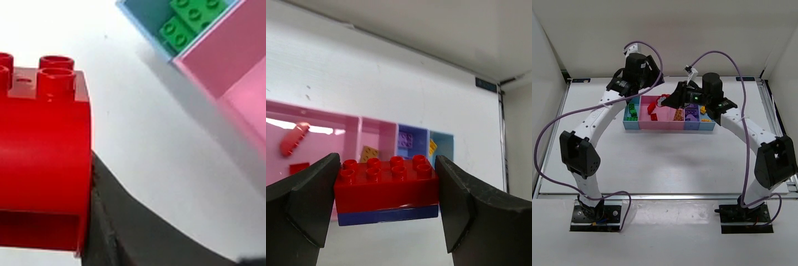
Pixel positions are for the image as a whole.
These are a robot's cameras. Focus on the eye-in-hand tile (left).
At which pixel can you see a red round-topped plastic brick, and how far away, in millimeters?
(14, 156), 111 millimeters

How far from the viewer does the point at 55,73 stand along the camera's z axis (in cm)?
13.0

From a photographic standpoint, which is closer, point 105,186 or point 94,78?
point 105,186

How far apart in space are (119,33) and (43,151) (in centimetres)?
39.1

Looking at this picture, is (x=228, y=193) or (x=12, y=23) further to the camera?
(x=12, y=23)

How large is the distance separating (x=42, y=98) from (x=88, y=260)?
37mm

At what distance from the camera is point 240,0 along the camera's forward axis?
1.163ft

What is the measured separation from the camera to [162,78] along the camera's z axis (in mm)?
454

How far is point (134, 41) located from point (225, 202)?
0.168 metres

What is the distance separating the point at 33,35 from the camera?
54.9 centimetres

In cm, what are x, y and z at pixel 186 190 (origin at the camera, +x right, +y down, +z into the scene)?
(3.8, 4.3, 41.4)

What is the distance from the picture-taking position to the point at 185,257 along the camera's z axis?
0.080m

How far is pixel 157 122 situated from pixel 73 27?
14.7 cm

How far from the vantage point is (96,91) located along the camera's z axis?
484mm

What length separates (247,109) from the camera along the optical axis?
15.93 inches

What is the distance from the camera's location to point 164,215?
0.417m

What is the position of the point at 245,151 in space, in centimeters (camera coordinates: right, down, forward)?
(7.8, 1.2, 40.1)

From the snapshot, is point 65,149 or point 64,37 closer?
point 65,149
